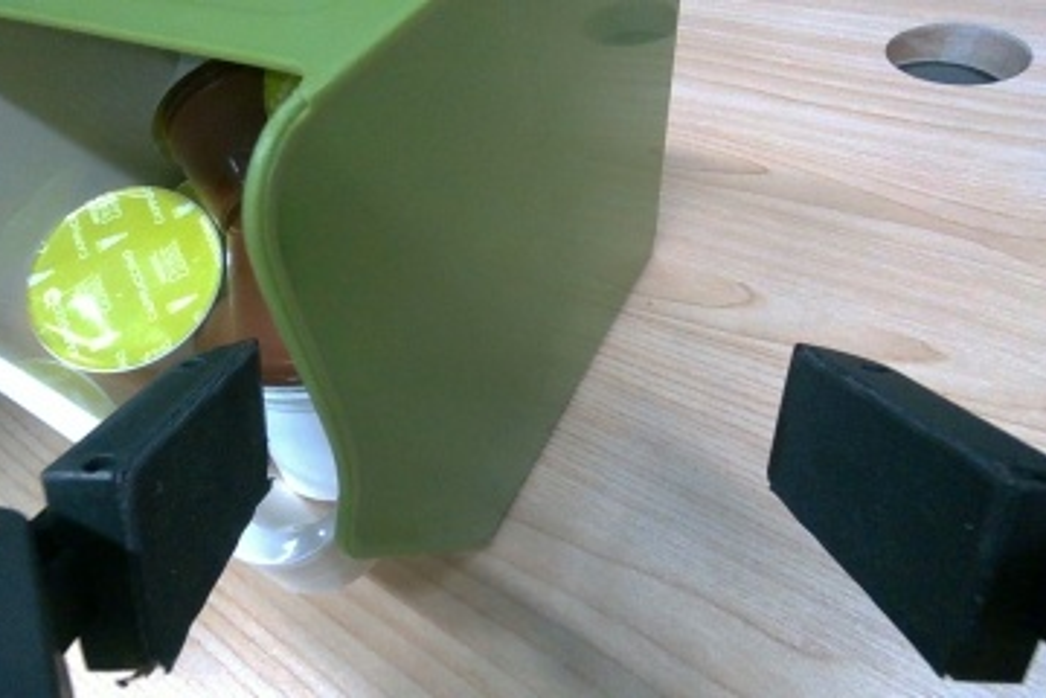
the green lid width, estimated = 5.3 centimeters.
